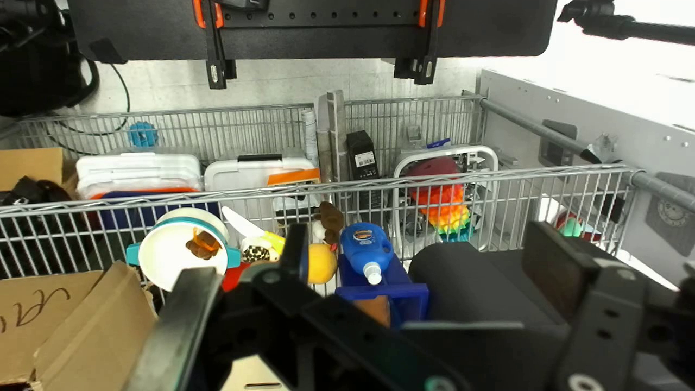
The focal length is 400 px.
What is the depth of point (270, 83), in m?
1.238
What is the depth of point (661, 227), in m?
0.632
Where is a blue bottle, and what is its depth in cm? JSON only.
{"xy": [367, 248], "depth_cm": 59.6}
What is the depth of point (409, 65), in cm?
55.0
